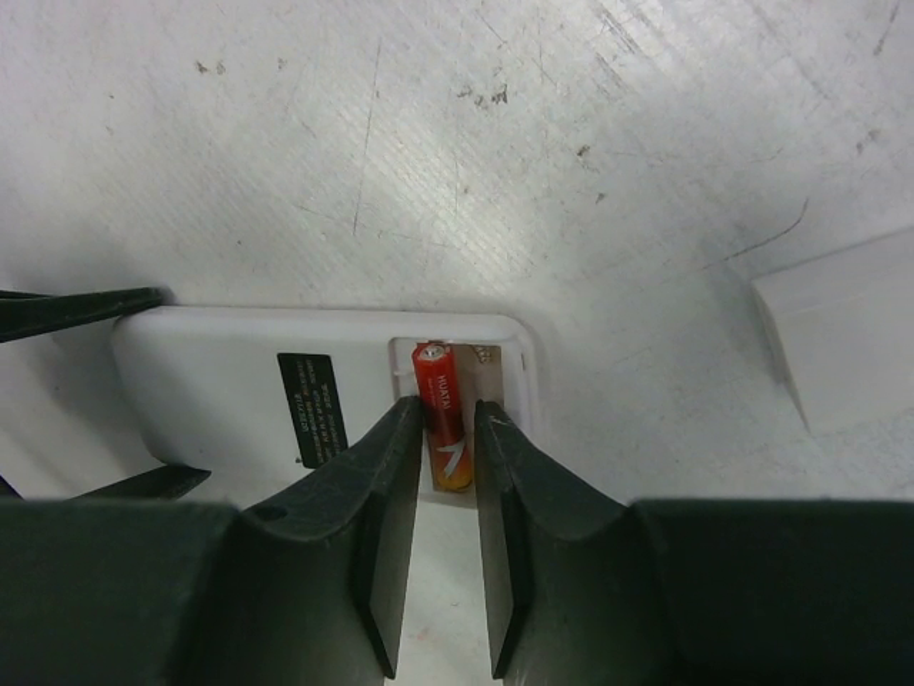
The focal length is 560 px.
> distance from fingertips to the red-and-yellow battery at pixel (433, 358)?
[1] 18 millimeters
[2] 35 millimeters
[1]
